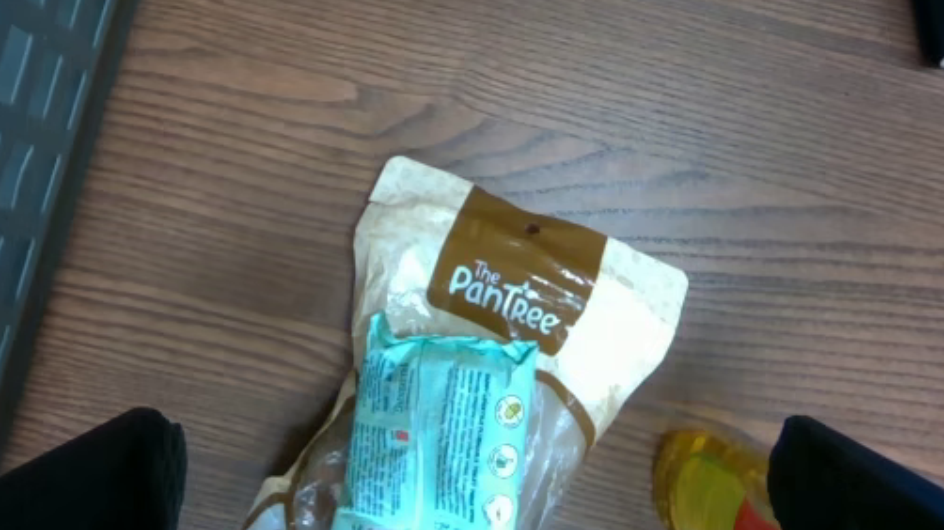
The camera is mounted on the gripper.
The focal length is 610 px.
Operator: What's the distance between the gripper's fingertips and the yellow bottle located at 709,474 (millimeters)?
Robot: About 212 mm straight-line.
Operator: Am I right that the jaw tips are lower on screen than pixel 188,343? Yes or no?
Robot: Yes.
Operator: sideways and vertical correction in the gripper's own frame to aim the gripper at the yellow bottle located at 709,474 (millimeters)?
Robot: The alignment correction needed for the yellow bottle located at 709,474 in the gripper frame is 106 mm to the right and 140 mm down.
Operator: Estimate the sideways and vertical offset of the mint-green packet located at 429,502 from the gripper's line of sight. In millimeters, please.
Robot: 15 mm to the left and 137 mm down to line up with the mint-green packet located at 429,502.
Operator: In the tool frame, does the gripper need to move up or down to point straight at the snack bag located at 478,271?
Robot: In the gripper's own frame, the vertical direction toward the snack bag located at 478,271 is down.
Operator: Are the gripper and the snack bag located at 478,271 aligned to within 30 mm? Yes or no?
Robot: no
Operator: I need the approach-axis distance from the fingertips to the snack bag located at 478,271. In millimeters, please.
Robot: 164 mm more.
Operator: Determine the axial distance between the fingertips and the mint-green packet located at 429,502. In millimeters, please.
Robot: 103 mm more.
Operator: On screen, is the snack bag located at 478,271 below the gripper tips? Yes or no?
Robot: No.
